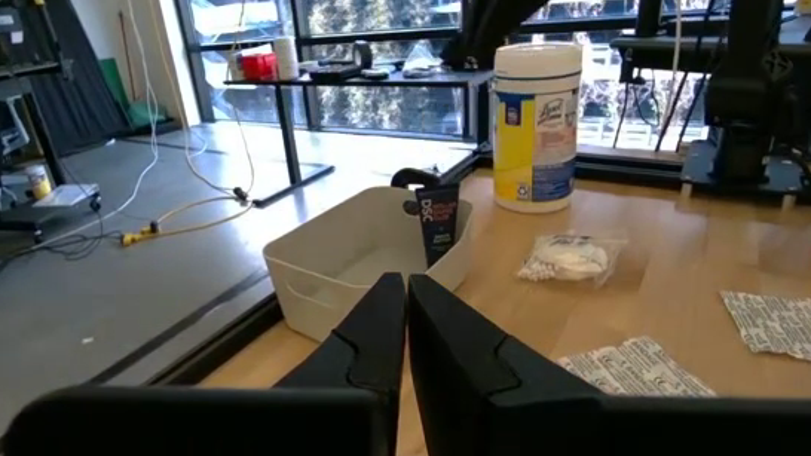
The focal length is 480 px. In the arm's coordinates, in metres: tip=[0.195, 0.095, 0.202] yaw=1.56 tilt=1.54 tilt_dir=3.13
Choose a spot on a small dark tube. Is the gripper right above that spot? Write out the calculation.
Small dark tube: at (437, 223)
Where the gripper would land: below the picture
Offset right in the picture ≈ 0.062 m
Offset up in the picture ≈ 0.360 m
Picture right, in the arm's axes = (cos(yaw), sin(yaw)) = (cos(1.56), sin(1.56)) = (0.011, 1.000)
Picture up, in the arm's axes = (-sin(yaw), cos(yaw)) = (-1.000, 0.011)
Move = offset right · picture right + offset up · picture up = 0.062 · (0.011, 1.000) + 0.360 · (-1.000, 0.011) = (-0.359, 0.066) m
New position = tip + move = (0.195, 0.095) + (-0.359, 0.066) = (-0.164, 0.161) m
Distance to move = √((-0.359)² + 0.066²) = 0.365 m
Lined up (within 0.02 m)? 0.365 ≥ 0.02, so no
